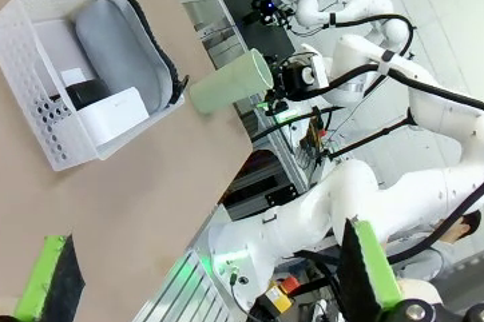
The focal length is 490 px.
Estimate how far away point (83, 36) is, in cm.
70.4
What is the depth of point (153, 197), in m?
0.71
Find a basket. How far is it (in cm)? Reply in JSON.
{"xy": [31, 35], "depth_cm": 51.3}
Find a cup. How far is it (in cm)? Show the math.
Location: (245, 78)
Edges: (196, 106), (266, 65)
Apparent span = √((266 − 196)² + (106 − 65)²) = 81 px
True span ≈ 16.8 cm
Depth = focal length × true span / apparent span = 490 × 16.8 / 81 = 101.6 cm
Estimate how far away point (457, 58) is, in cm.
257.1
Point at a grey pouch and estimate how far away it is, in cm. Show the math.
Location: (123, 51)
Edges: (93, 2), (163, 108)
Apparent span = √((163 − 93)² + (108 − 2)²) = 127 px
True span ≈ 18.4 cm
Depth = focal length × true span / apparent span = 490 × 18.4 / 127 = 71.0 cm
